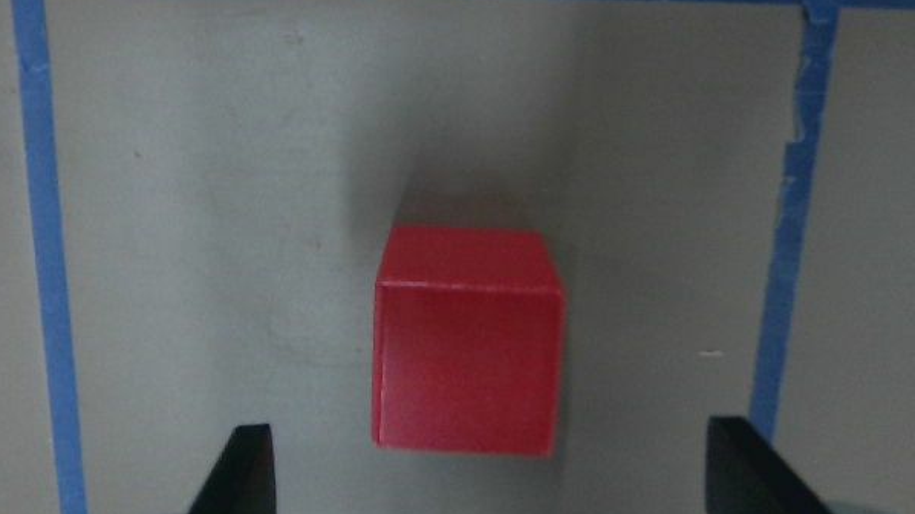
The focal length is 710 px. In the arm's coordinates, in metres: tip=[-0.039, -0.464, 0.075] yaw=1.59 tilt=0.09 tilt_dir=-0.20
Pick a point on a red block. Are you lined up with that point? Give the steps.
Red block: pixel (467, 297)
Where the gripper would land: (480, 386)
Error right in the picture ≈ -0.003 m
Error up in the picture ≈ 0.023 m
Picture right, in the arm's axes = (cos(yaw), sin(yaw)) = (cos(1.59), sin(1.59)) = (-0.019, 1.000)
Picture up, in the arm's axes = (-sin(yaw), cos(yaw)) = (-1.000, -0.019)
Move = error right × picture right + error up × picture up = -0.003 × (-0.019, 1.000) + 0.023 × (-1.000, -0.019) = (-0.023, -0.003) m
Goal = tip + move = (-0.039, -0.464) + (-0.023, -0.003) = (-0.062, -0.467) m
Length of the move = √((-0.023)² + (-0.003)²) = 0.023 m
Lined up (within 0.02 m)? 0.023 ≥ 0.02, so no
